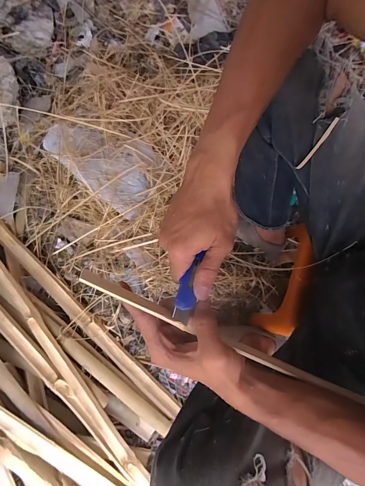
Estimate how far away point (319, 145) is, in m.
0.377
